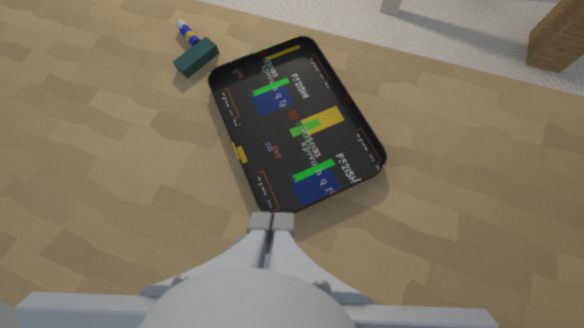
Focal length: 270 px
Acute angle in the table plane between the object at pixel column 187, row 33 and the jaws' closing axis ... 50 degrees
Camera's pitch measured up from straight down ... 21 degrees
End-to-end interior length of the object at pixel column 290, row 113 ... 29.8 centimeters
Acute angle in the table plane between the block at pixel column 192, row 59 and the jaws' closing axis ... 48 degrees
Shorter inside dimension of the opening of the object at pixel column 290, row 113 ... 21.1 centimeters
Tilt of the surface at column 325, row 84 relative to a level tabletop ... 0 degrees
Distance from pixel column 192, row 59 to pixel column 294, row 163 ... 28.2 centimeters
